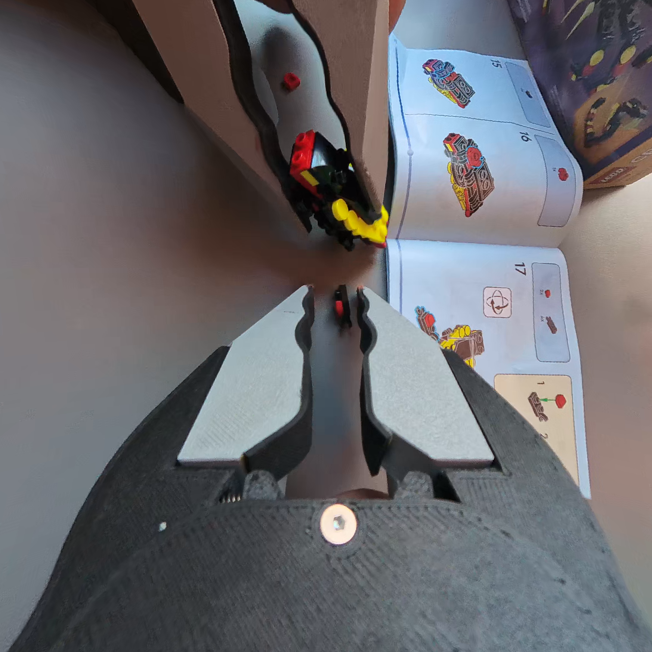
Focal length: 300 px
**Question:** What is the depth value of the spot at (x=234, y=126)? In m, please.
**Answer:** Maybe 0.108 m.

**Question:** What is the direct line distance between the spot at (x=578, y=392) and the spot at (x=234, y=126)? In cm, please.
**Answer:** Around 20.5 cm, point to point.

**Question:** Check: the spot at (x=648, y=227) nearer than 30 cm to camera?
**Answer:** yes

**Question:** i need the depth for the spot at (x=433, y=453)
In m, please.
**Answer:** Looks like 0.065 m.

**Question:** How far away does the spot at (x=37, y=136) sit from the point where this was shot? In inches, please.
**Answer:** Maybe 6.1 in.

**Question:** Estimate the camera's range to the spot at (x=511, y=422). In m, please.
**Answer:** It's 0.071 m away.

